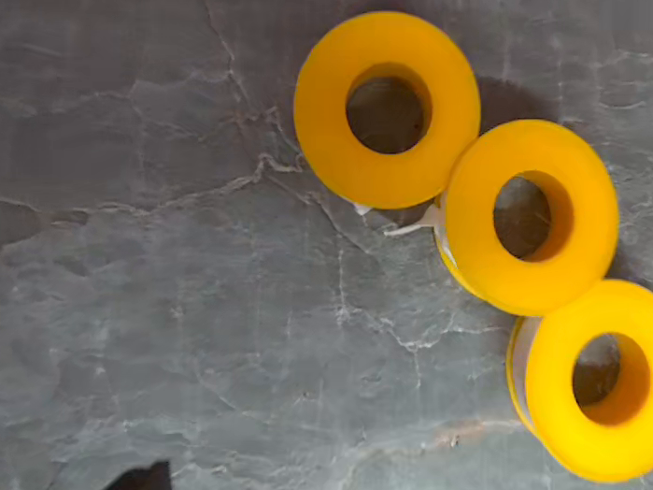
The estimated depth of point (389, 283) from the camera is 218 millimetres.
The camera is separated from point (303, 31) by 216 millimetres.
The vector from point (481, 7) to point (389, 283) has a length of 97 millimetres.
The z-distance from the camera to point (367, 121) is 216 millimetres.
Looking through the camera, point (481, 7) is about 214 millimetres away.
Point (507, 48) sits 214 millimetres from the camera.
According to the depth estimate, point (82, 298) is 221 millimetres from the camera.
